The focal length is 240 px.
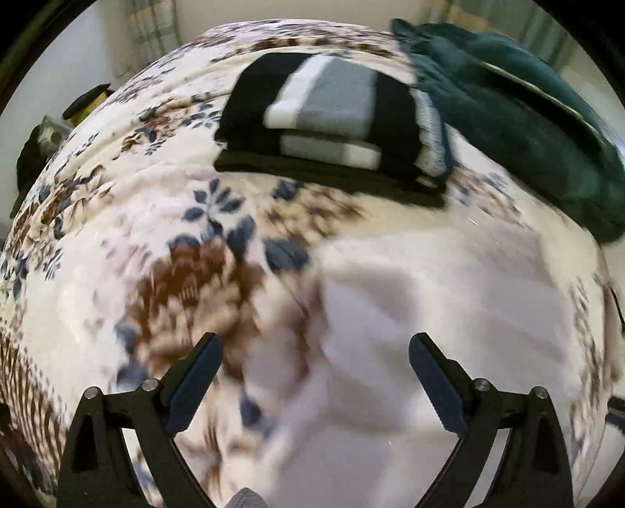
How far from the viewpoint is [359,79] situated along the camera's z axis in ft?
0.736

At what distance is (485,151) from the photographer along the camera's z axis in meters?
0.338

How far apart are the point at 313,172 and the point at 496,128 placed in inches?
15.16

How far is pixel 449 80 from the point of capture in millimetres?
340

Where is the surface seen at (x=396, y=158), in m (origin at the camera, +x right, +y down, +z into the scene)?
(0.089, -0.114, 0.227)

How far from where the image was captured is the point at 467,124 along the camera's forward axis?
13.47 inches

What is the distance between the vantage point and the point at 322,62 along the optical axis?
0.234 metres

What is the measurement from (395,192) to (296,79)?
0.178 m

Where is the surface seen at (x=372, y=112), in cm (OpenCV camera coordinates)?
(6.2, -16.0, 21.0)

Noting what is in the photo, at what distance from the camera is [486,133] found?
31.9 centimetres

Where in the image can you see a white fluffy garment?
(438,297)

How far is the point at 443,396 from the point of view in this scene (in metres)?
0.068

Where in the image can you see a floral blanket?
[129, 219]

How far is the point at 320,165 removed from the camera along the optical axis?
24.7 cm

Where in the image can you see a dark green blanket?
(520, 125)
